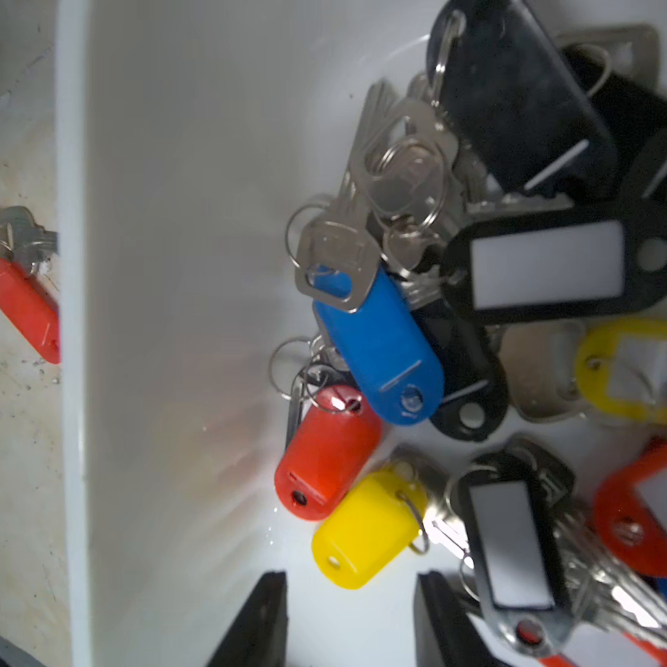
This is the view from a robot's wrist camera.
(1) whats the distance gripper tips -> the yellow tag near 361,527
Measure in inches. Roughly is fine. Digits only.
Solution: 1
